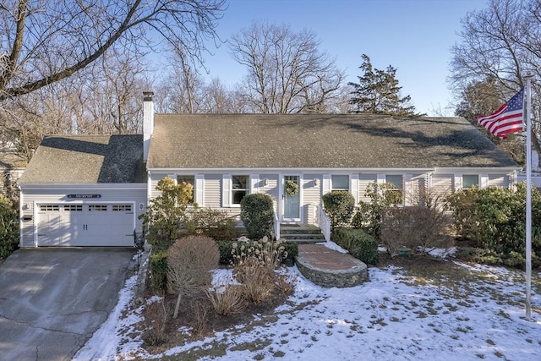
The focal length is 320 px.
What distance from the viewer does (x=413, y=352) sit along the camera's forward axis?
5754 millimetres

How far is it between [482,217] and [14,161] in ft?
79.0

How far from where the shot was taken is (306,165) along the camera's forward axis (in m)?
14.0

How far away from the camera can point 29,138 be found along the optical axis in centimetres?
1819

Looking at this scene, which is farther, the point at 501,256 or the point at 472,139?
the point at 472,139

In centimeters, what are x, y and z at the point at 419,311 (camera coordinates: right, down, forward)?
(335, 294, 727)

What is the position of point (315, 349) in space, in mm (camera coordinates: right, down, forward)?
(824, 3080, 5902)

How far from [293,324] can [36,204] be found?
1309 centimetres

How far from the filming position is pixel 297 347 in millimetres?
5969

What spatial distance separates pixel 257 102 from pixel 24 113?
24.7 metres

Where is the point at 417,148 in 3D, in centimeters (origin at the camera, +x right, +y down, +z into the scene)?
(696, -153, 1538)

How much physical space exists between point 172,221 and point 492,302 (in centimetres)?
980

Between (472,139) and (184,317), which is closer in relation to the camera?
(184,317)

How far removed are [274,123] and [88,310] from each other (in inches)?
469

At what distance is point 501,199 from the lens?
36.2 ft

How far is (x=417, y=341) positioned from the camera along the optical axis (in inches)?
240

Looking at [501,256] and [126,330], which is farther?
[501,256]

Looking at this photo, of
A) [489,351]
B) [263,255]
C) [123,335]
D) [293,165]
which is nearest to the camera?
[489,351]

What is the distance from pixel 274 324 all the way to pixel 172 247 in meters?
2.99

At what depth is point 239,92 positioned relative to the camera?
105ft

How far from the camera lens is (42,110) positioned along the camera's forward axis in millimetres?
8367

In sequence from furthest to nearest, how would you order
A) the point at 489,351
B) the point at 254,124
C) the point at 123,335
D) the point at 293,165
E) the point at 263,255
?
the point at 254,124 → the point at 293,165 → the point at 263,255 → the point at 123,335 → the point at 489,351

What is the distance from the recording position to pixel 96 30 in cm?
540
